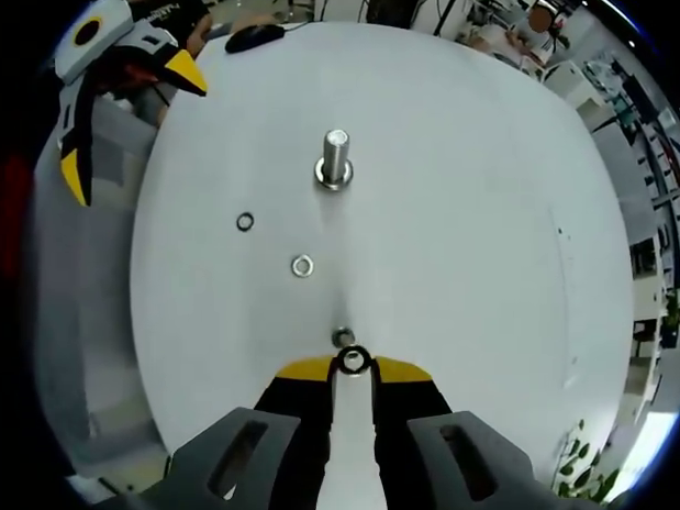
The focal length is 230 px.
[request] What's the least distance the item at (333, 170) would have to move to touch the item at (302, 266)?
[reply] 6cm.
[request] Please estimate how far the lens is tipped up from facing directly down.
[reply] 12 deg.
